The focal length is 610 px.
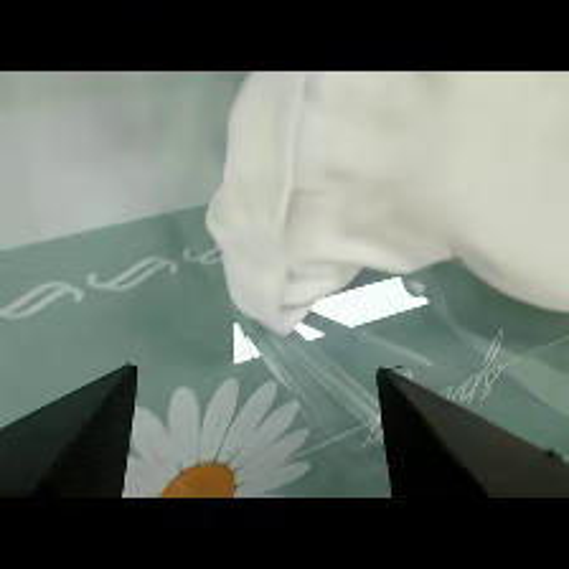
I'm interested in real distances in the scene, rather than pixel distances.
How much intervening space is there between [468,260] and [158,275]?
0.506 feet

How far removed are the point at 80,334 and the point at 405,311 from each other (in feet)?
0.51

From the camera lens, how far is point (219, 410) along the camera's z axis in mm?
264

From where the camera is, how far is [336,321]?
0.28 meters

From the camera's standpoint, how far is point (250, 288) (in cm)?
24.1

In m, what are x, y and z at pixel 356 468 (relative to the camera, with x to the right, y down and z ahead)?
(0.049, 0.094, 0.327)

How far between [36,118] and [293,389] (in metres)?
0.16

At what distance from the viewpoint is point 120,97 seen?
0.625 ft

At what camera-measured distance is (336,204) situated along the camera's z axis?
24.4cm

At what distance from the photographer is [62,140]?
0.616 ft

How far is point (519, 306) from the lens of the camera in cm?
33.8

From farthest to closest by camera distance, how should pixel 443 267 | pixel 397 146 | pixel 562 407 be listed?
pixel 562 407 → pixel 443 267 → pixel 397 146

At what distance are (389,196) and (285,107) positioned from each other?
6.4cm

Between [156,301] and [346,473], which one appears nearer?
[156,301]

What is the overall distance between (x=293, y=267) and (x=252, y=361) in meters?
0.05

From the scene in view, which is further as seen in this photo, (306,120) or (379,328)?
(379,328)

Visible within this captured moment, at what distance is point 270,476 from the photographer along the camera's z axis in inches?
11.63

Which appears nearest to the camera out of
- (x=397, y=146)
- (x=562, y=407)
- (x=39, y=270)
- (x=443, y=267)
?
(x=39, y=270)

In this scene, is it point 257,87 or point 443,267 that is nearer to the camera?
point 257,87

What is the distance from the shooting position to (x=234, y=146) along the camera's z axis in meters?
0.21

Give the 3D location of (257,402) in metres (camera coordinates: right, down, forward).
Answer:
(-0.003, 0.048, 0.272)

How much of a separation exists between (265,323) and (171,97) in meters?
0.10

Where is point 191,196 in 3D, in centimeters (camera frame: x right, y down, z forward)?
(-2.6, -3.5, 21.6)
